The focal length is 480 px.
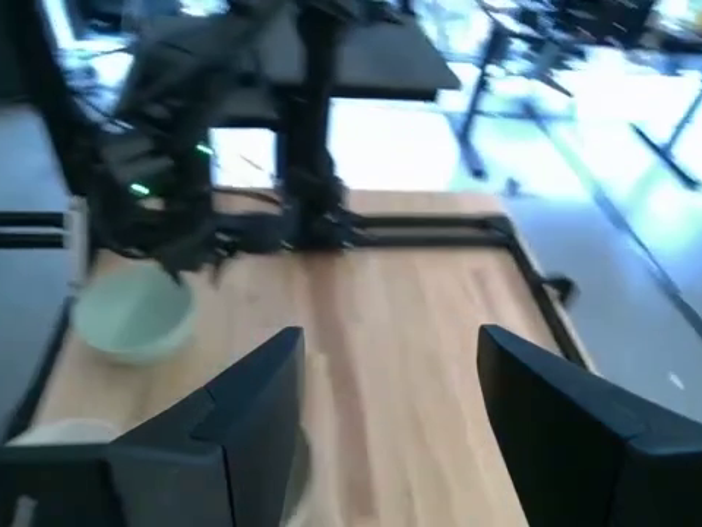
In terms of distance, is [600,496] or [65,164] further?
[65,164]

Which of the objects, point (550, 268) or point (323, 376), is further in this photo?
point (550, 268)

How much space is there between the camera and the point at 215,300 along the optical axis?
0.745 meters

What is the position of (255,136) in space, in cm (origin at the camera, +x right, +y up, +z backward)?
(-24.2, 32.0, -120.4)

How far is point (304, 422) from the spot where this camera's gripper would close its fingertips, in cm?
54.0

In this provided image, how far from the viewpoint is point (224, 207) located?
2.970 feet

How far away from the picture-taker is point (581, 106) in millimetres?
3549

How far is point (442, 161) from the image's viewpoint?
9.300 feet

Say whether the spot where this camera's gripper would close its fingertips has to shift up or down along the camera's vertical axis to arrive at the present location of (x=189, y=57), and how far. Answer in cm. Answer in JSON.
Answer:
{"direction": "up", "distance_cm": 20.8}

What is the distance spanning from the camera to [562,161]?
296.2 cm

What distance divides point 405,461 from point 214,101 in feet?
1.531

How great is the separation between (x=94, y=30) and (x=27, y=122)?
2.615 feet

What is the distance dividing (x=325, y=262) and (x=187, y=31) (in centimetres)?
45.0

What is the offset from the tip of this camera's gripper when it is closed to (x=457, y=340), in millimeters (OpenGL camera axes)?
(154, -100, -626)

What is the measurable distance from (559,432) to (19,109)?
3.608 metres

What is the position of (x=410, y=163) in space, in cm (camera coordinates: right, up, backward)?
(34.8, 58.7, -278.7)

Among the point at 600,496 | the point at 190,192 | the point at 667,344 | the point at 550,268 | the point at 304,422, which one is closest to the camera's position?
the point at 600,496

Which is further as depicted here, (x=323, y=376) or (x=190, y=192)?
(x=323, y=376)

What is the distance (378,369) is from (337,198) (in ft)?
1.020

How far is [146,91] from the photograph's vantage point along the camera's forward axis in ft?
1.445

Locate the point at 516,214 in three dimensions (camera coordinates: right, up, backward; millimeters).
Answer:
(878, 259, -2509)

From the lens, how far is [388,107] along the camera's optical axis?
10.747 ft

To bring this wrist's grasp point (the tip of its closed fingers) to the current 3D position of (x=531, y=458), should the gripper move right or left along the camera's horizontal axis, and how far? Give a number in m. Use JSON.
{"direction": "right", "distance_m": 0.020}

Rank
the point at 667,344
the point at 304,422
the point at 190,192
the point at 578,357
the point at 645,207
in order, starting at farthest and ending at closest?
the point at 645,207
the point at 667,344
the point at 578,357
the point at 304,422
the point at 190,192

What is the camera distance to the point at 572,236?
241.0 centimetres

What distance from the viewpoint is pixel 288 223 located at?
0.841 metres

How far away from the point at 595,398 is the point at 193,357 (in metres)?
0.657
